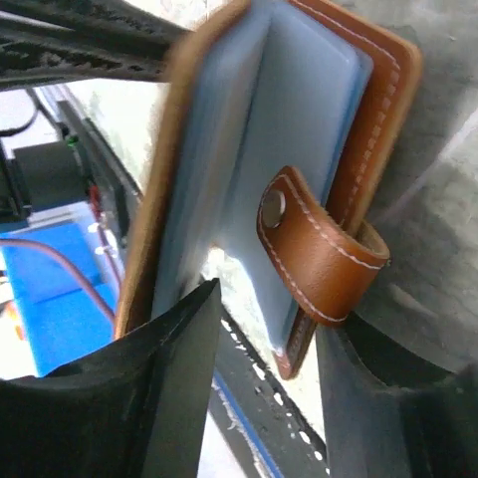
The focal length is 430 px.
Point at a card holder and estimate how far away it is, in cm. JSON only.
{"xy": [294, 79], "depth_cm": 10.1}
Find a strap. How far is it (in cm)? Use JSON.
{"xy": [329, 263], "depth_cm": 9.5}
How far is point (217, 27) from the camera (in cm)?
9.5
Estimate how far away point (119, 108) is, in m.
0.312
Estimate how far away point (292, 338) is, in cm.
13.1
